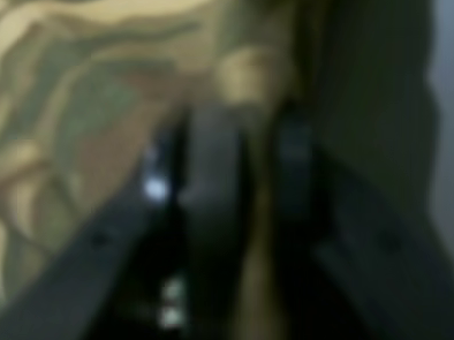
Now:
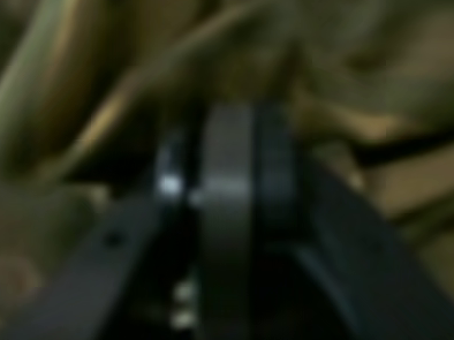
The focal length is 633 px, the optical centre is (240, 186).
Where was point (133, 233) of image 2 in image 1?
on the gripper
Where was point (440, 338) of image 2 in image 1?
on the gripper
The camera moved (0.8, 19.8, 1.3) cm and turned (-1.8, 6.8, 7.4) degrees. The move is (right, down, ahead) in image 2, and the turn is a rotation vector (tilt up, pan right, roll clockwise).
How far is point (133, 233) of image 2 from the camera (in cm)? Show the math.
In image 1: it moves with the camera, so can't triangulate
Depth by eye ≈ 8.8 cm
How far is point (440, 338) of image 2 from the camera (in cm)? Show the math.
In image 1: it moves with the camera, so can't triangulate
Depth by eye ≈ 6.6 cm
